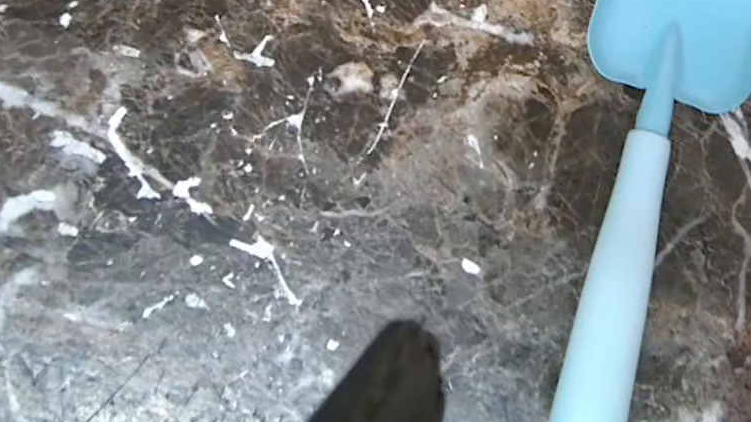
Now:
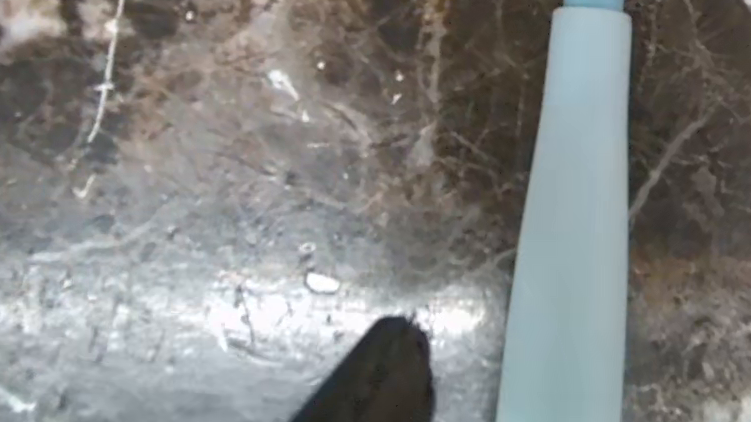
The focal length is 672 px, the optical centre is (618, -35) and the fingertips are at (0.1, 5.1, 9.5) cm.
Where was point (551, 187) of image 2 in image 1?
[615, 229]
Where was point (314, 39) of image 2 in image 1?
[495, 122]
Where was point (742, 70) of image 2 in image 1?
[729, 193]
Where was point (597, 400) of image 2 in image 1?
[620, 371]
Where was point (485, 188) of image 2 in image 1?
[570, 231]
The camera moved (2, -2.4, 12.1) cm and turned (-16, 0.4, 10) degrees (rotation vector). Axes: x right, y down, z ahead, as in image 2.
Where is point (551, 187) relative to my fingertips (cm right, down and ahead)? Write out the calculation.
Match in image 1: (615, 229)
Lens distortion: small, but non-square pixels can throw off triangulation
Estimated depth ≈ 13.5 cm
Right of the camera ≈ -1.3 cm
Down from the camera ≈ 4.2 cm
Offset = (right, down, depth) - fingertips = (-1.3, 4.2, 13.5) - (0.1, 5.1, 9.5) = (-1.4, -0.9, 4.0) cm
Between the fingers? no
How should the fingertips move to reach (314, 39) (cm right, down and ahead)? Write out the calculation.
Match in image 1: (495, 122)
Lens distortion: small
Corrected for the turn = (495, 122) rotated by (16, -0.4, -10) degrees = (506, -49)
Parallax in x = 506 - 314 = 192 px
Pixels from centre = 506 - 618 = -112 px
Depth = (focal length * move right - pixels from centre * move ahead) / parallax = (672 * 2 - (-112) * 12.1) / 192 = (1344 - (-1355.2)) / 192 = 2699.2 / 192 = 14.1 cm
Right of the camera ≈ -6.4 cm
Down from the camera ≈ 1.4 cm
Offset = (right, down, depth) - fingertips = (-6.4, 1.4, 14.1) - (0.1, 5.1, 9.5) = (-6.5, -3.7, 4.6) cm
Between the fingers? no
